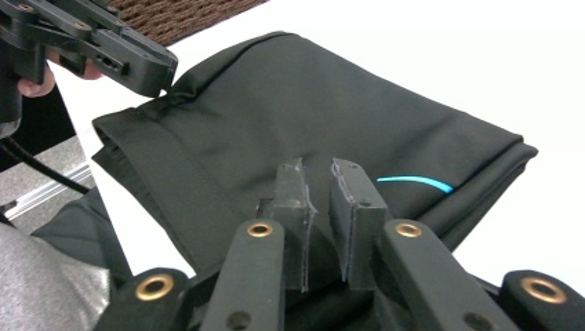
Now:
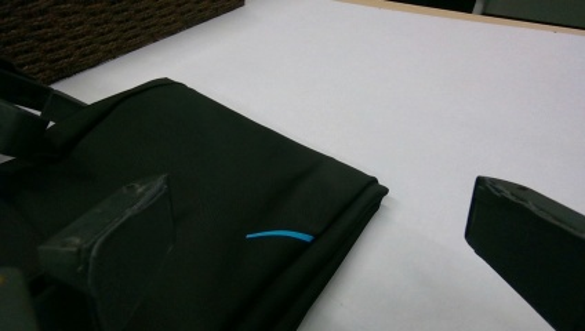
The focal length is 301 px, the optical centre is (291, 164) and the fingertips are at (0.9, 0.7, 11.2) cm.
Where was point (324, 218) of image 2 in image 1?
[464, 171]
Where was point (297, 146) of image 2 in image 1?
[424, 100]
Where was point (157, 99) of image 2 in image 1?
[277, 48]
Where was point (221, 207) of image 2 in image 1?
[347, 152]
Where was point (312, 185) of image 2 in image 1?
[447, 138]
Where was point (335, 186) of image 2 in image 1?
[475, 141]
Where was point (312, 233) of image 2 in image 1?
[450, 184]
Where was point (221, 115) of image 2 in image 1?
[339, 65]
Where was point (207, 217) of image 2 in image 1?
[333, 159]
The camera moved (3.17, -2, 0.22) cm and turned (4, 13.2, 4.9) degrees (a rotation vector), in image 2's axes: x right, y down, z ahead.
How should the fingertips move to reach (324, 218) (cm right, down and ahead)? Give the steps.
Match in image 1: (464, 171)
Lens distortion: small
With the camera's turn undone = (464, 171) rotated by (-4, -13.2, -4.9) degrees = (382, 180)
Parallax in x = 382 - 324 = 58 px
Pixels from centre = 382 - 291 = 91 px
Depth = (focal length * move right - pixels from centre * move ahead) / parallax = (301 * 3.17 - 91 * 0.22) / 58 = (954.17 - 20.02) / 58 = 934.15 / 58 = 16.1 cm
Right of the camera = (x - centre x) * depth / focal length = (324 - 291) * 16.1 / 301 = 1.8 cm
Down from the camera = (y - centre y) * depth / focal length = (218 - 164) * 16.1 / 301 = 2.9 cm
Offset = (right, down, depth) - fingertips = (1.8, 2.9, 16.1) - (0.9, 0.7, 11.2) = (0.9, 2.2, 4.9) cm
Is that point where the fingertips would close? no
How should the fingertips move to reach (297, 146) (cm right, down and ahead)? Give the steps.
Match in image 1: (424, 100)
Lens distortion: small
With the camera's turn undone = (424, 100) rotated by (-4, -13.2, -4.9) degrees = (342, 118)
Parallax in x = 342 - 297 = 45 px
Pixels from centre = 342 - 291 = 51 px
Depth = (focal length * move right - pixels from centre * move ahead) / parallax = (301 * 3.17 - 51 * 0.22) / 45 = (954.17 - 11.22) / 45 = 942.95 / 45 = 21.0 cm
Right of the camera = (x - centre x) * depth / focal length = (297 - 291) * 21.0 / 301 = 0.4 cm
Down from the camera = (y - centre y) * depth / focal length = (146 - 164) * 21.0 / 301 = -1.3 cm
Offset = (right, down, depth) - fingertips = (0.4, -1.3, 21.0) - (0.9, 0.7, 11.2) = (-0.5, -2.0, 9.8) cm
Is that point where the fingertips would close? no
